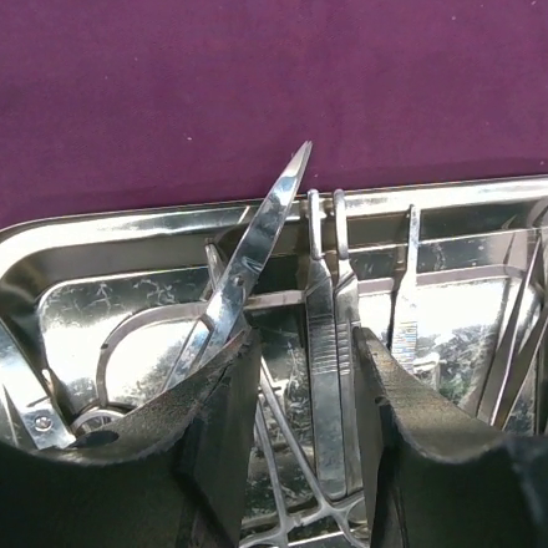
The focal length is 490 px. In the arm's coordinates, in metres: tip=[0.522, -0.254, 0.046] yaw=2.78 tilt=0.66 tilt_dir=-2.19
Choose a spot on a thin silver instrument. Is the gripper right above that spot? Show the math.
Thin silver instrument: at (319, 302)
Going straight down, the gripper lands at: (296, 309)
Error right in the picture ≈ 0.007 m
Error up in the picture ≈ 0.003 m
Picture right, in the arm's axes = (cos(yaw), sin(yaw)) = (cos(2.78), sin(2.78)) = (-0.935, 0.354)
Picture up, in the arm's axes = (-sin(yaw), cos(yaw)) = (-0.354, -0.935)
Move = error right × picture right + error up × picture up = 0.007 × (-0.935, 0.354) + 0.003 × (-0.354, -0.935) = (-0.008, 0.000) m
Goal = tip + move = (0.522, -0.254) + (-0.008, 0.000) = (0.514, -0.254) m
Distance to move = √((-0.008)² + 0.000²) = 0.008 m
Lined up (within 0.02 m)? 0.008 < 0.02, so yes
